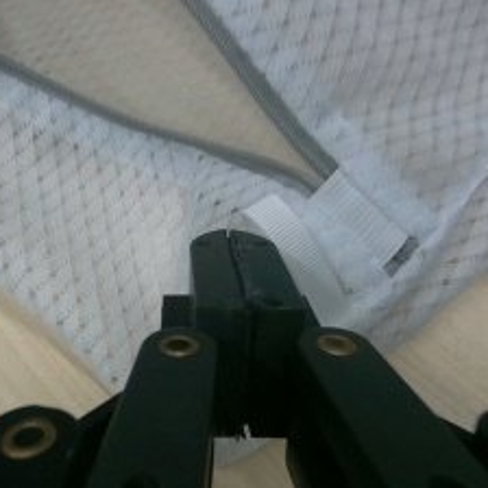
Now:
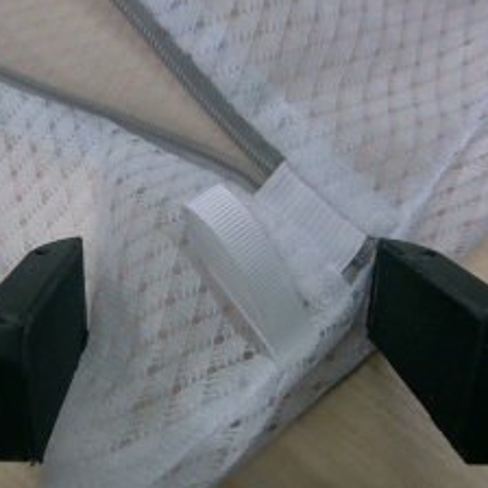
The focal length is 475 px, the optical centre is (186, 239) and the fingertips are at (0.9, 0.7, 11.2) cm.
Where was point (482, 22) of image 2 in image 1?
out of view
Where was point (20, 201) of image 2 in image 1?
[127, 215]
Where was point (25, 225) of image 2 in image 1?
[130, 234]
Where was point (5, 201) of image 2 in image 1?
[116, 215]
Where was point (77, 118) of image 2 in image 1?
[171, 149]
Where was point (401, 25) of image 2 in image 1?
[448, 52]
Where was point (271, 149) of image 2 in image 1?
[328, 157]
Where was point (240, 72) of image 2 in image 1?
[307, 90]
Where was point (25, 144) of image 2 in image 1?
[130, 170]
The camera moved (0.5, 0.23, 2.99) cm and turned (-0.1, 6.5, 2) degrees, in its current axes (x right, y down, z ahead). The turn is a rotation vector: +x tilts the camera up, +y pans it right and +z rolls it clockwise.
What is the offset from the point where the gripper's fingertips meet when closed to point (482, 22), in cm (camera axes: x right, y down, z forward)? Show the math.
In image 1: out of view, so can't triangulate
Depth by eye ≈ 13.5 cm
Right of the camera = (x − centre x) × depth / focal length = (482 − 186) × 13.5 / 475 = 8.4 cm
Down from the camera = (y − centre y) × depth / focal length = (22 − 239) × 13.5 / 475 = -6.2 cm
From the fingertips = (right, down, depth) − fingertips = (8.4, -6.2, 13.5) − (0.9, 0.7, 11.2) = (7.5, -6.9, 2.3) cm
Between the fingers? no
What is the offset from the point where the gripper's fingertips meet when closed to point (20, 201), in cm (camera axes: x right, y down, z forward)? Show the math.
In image 1: (127, 215)
Lens distortion: small
Without the rotation = (127, 215) rotated by (0.1, -6.5, -2) degrees = (70, 217)
Shift in x = 70 − 20 = 50 px
Pixels from centre = 70 − 186 = -116 px
Depth = (focal length × move right − pixels from centre × move ahead) / shift = (475 × 0.5 − (-116) × 2.99) / 50 = (237.5 − (-346.84)) / 50 = 584.34 / 50 = 11.7 cm
Right of the camera = (x − centre x) × depth / focal length = (20 − 186) × 11.7 / 475 = -4.1 cm
Down from the camera = (y − centre y) × depth / focal length = (201 − 239) × 11.7 / 475 = -0.9 cm
From the fingertips = (right, down, depth) − fingertips = (-4.1, -0.9, 11.7) − (0.9, 0.7, 11.2) = (-5.0, -1.6, 0.5) cm
Between the fingers? maybe
